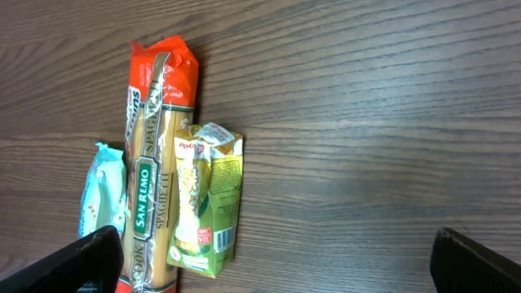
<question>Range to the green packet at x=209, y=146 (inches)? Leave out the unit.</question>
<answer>11.1</answer>
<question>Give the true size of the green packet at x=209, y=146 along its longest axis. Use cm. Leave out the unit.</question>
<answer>13.7</answer>
